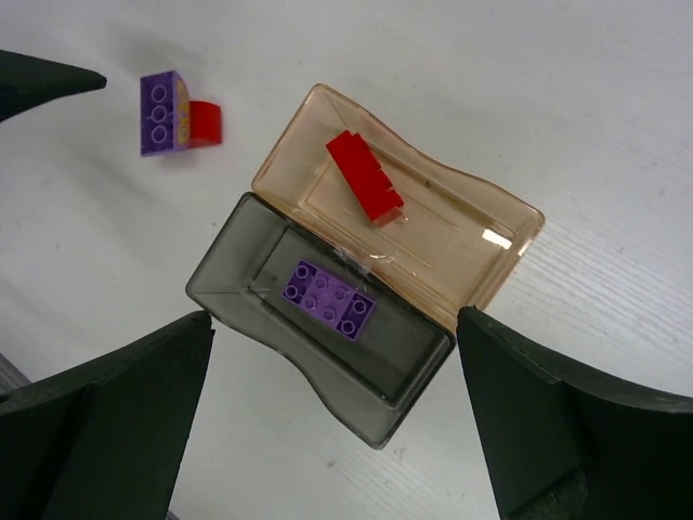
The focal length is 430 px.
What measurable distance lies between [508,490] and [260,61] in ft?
1.132

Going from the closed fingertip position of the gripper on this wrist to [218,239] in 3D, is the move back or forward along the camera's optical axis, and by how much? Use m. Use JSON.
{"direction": "forward", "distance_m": 0.123}

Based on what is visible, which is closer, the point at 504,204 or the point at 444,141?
the point at 504,204

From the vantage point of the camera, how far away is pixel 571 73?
28.4 centimetres

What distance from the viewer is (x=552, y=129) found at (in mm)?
285

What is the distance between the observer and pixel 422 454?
0.293m

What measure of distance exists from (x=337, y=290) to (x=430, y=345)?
0.075m

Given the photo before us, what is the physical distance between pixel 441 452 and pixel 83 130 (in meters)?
0.407

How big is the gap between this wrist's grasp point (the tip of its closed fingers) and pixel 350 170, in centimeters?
16.1

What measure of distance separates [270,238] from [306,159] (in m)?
0.066

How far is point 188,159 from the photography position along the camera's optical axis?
1.170ft

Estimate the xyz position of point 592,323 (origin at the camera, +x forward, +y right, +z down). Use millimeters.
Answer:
(271, 156, 39)

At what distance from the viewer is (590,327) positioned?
272 millimetres

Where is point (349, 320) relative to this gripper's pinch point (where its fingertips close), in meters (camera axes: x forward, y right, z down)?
(0.144, 0.006, 0.020)

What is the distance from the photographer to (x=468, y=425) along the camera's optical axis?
287mm

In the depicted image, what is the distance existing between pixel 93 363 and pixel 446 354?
0.232m

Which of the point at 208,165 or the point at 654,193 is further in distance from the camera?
the point at 208,165

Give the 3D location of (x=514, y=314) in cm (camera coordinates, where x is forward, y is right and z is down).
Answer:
(28.4, 11.0, 3.4)

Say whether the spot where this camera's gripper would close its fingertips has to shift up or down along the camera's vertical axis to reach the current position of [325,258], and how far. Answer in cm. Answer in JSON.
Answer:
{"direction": "up", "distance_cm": 2.3}

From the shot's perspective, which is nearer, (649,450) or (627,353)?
(649,450)

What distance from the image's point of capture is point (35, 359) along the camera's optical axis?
0.385 m

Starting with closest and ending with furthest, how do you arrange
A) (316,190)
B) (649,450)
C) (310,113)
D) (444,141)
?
1. (649,450)
2. (310,113)
3. (444,141)
4. (316,190)

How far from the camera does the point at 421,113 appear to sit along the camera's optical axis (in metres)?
0.309

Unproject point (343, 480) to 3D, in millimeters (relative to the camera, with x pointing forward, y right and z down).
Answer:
(306, -4, 156)

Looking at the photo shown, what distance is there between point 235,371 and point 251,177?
0.153m

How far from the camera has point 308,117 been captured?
27.3 cm

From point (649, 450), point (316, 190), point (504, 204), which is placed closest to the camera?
point (649, 450)
